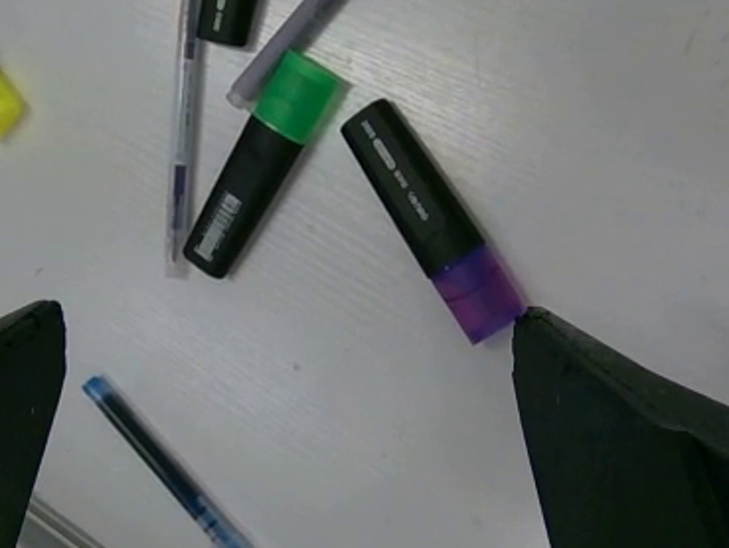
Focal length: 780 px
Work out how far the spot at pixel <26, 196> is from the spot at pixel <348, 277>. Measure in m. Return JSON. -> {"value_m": 0.176}
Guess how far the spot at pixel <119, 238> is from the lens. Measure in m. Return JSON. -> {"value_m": 0.369}
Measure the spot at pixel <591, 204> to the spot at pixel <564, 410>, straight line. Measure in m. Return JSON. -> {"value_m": 0.199}
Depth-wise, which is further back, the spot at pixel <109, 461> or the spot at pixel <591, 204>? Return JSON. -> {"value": "spot at pixel <109, 461>"}
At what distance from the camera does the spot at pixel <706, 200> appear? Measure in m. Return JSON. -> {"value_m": 0.294}
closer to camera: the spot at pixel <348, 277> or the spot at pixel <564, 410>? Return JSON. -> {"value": "spot at pixel <564, 410>"}
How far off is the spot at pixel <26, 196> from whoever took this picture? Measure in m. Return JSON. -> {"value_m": 0.383}
